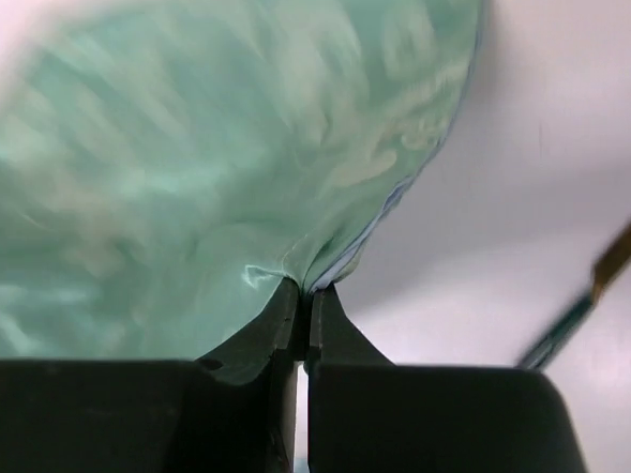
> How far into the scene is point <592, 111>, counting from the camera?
About 28.2 cm.
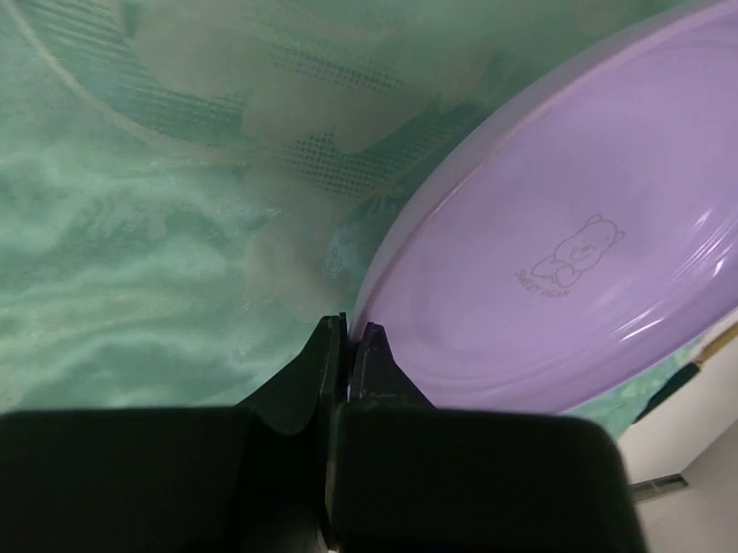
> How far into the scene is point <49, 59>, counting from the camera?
About 12.7 cm.
